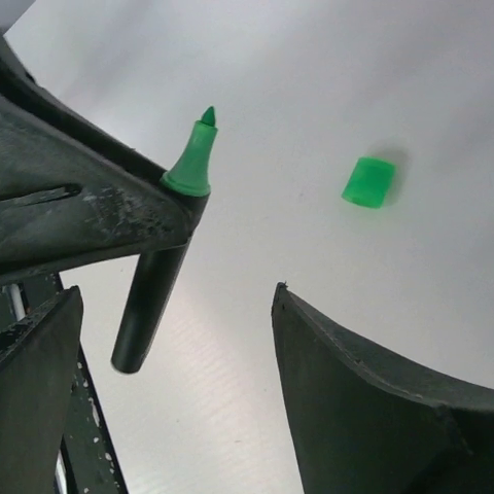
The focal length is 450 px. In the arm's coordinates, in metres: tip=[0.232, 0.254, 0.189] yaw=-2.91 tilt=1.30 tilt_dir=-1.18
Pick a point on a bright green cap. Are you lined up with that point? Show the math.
Bright green cap: pixel (369, 180)
Where the gripper would land, going straight down: (177, 297)
Error right in the picture ≈ 0.051 m
Error up in the picture ≈ 0.108 m
Picture right, in the arm's axes = (cos(yaw), sin(yaw)) = (cos(-2.91), sin(-2.91)) = (-0.973, -0.230)
Picture up, in the arm's axes = (-sin(yaw), cos(yaw)) = (0.230, -0.973)
Move = error right · picture right + error up · picture up = 0.051 · (-0.973, -0.230) + 0.108 · (0.230, -0.973) = (-0.025, -0.117) m
Target = tip + move = (0.232, 0.254) + (-0.025, -0.117) = (0.207, 0.137) m
Distance to move = √((-0.025)² + (-0.117)²) = 0.120 m
Lined up (within 0.02 m)? 0.120 ≥ 0.02, so no
